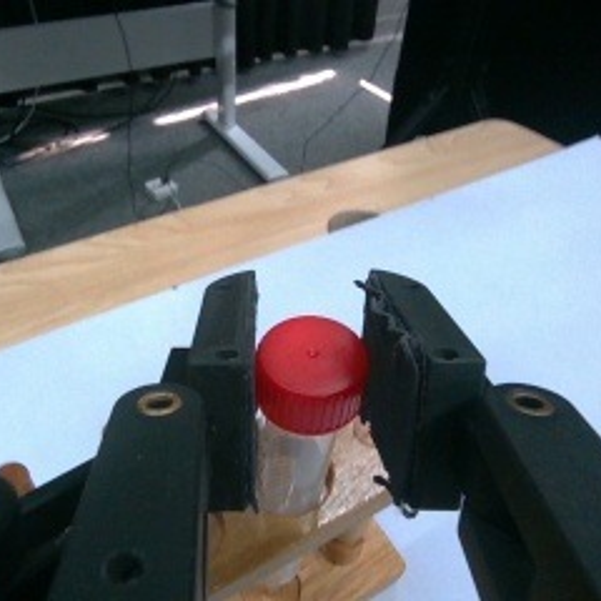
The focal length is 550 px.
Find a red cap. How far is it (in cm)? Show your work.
Pixel: (309, 351)
Edges: (311, 316), (311, 434)
Apparent span = 434 - 316 = 118 px
True span: about 2.0 cm
Depth = focal length * true span / apparent span = 550 * 2.0 / 118 = 9.3 cm
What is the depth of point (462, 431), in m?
0.073
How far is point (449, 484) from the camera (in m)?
0.074
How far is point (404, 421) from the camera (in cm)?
7.7
